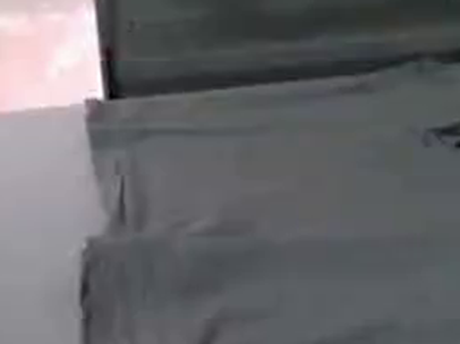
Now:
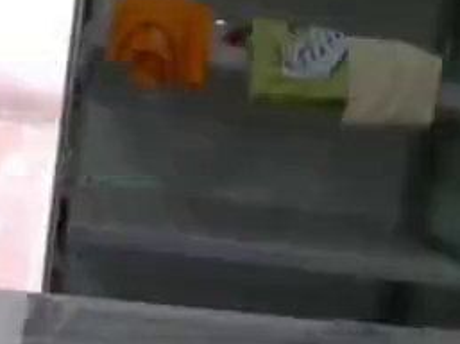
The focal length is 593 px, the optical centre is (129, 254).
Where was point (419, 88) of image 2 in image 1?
out of view
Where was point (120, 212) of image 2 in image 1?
[168, 44]
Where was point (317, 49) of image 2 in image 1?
out of view
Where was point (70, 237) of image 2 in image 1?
[123, 76]
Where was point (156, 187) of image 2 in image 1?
[200, 15]
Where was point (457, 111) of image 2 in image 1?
out of view
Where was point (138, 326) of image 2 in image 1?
[192, 106]
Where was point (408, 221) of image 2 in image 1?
out of view
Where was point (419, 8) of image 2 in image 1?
out of view
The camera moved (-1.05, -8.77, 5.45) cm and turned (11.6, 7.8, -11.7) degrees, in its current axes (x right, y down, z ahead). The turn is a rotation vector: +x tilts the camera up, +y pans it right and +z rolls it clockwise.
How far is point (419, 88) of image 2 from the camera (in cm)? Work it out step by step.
In image 1: out of view, so can't triangulate
Depth by eye ≈ 113.0 cm
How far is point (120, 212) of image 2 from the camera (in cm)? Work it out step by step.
In image 1: (168, 44)
Lens distortion: small
Without the rotation = (168, 44) rotated by (-11.6, -7.8, 11.7) degrees = (115, 175)
Shift in y = 175 - 212 = -37 px
Pixels from centre = 175 - 254 = -79 px
Depth = (focal length × move down - pixels from centre × move ahead) / shift = (593 × (-8.77) - (-79) × 5.45) / (-37) = (-5200.61 - (-430.55)) / (-37) = -4770.06 / (-37) = 128.9 cm
